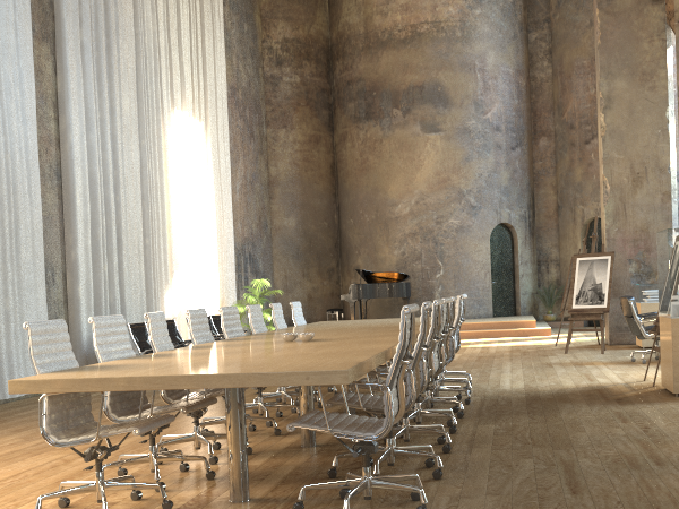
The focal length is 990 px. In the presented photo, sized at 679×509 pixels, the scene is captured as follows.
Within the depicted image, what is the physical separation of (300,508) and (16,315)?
746cm

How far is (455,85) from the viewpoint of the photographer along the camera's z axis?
24.0 m

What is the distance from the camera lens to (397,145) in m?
24.1

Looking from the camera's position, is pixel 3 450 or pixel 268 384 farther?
pixel 3 450

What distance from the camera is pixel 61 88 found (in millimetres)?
13285

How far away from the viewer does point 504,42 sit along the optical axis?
966 inches

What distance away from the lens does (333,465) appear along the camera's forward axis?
5808 mm

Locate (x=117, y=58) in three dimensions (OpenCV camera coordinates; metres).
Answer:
(-3.32, -2.92, 15.07)

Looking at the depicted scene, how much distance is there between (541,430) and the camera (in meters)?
7.37

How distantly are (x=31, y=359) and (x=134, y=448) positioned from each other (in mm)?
2579

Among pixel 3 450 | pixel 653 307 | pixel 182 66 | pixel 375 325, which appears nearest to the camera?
pixel 3 450

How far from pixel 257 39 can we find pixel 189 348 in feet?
61.3

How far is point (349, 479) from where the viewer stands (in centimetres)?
519

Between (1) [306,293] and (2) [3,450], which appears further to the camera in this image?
(1) [306,293]

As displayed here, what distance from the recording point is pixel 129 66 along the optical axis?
15.5 metres

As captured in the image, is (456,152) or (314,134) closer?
(456,152)

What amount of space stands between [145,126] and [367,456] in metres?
11.8

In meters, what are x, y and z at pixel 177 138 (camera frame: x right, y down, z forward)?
(-2.81, -2.00, 17.40)

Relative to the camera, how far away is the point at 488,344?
61.5 ft

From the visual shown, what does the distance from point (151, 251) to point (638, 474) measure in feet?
37.1

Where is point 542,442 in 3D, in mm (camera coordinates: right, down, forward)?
(1399, 1298, 6788)

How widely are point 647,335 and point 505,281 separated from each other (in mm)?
11655

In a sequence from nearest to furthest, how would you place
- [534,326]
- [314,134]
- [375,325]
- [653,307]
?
[375,325]
[653,307]
[534,326]
[314,134]
